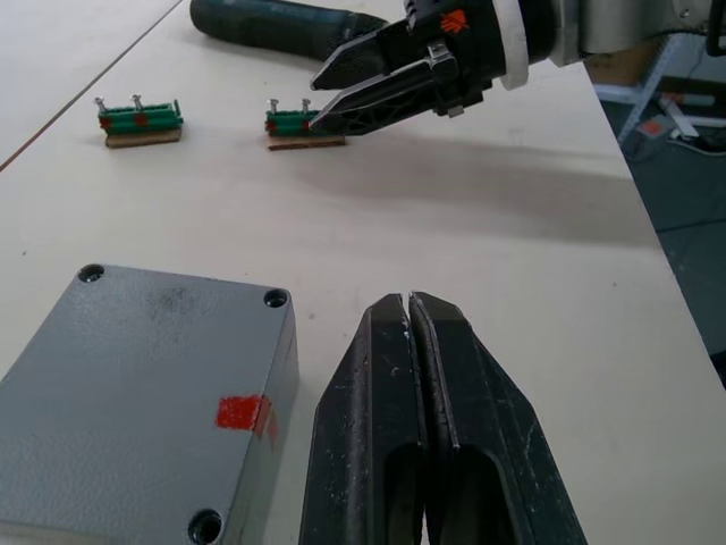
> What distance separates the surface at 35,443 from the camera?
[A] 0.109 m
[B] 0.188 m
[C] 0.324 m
[A] 0.109 m
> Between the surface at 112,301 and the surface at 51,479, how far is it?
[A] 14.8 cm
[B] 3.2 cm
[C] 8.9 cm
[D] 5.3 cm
[D] 5.3 cm
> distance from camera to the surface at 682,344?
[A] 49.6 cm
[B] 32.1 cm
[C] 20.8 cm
[C] 20.8 cm
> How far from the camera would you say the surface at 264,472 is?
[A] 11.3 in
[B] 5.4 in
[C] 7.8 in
[B] 5.4 in
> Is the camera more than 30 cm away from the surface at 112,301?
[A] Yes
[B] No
[B] No
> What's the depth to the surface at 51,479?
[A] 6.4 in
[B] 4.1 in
[B] 4.1 in
